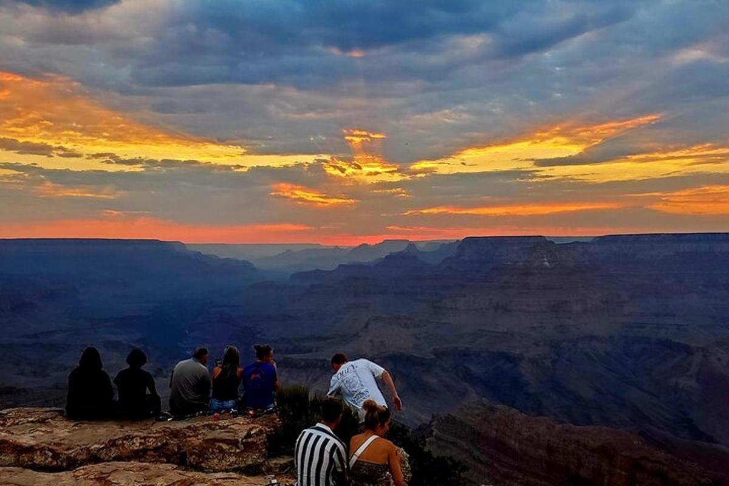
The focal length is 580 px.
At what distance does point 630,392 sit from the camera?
75.5 metres

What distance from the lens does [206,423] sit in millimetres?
9609

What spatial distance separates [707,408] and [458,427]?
47.9m

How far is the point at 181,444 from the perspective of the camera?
347 inches

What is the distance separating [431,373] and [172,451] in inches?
2748

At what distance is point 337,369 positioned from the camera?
872cm

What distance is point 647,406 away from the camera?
69.8 m

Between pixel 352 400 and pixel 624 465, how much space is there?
26.4 m

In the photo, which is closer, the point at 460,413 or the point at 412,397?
the point at 460,413

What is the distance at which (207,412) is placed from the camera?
10391 mm

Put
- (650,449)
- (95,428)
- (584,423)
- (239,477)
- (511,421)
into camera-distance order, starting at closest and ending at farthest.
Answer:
(239,477)
(95,428)
(650,449)
(511,421)
(584,423)

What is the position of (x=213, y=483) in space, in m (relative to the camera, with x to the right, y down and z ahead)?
(-1.94, 3.10, 7.45)

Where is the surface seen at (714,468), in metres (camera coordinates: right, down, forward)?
(23.96, 15.47, 39.69)

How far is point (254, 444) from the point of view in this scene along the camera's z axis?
873 centimetres

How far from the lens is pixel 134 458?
8.67 metres

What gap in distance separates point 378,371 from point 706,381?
82.7 metres

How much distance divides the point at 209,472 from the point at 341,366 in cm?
235

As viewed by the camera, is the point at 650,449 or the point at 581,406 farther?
the point at 581,406

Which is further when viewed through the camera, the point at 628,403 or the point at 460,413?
the point at 628,403

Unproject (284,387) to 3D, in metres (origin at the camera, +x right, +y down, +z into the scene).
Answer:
(-1.53, 2.77, 11.11)

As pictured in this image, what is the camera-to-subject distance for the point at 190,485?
24.4 ft

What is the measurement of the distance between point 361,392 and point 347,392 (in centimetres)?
22

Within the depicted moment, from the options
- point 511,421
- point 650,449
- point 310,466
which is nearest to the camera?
point 310,466
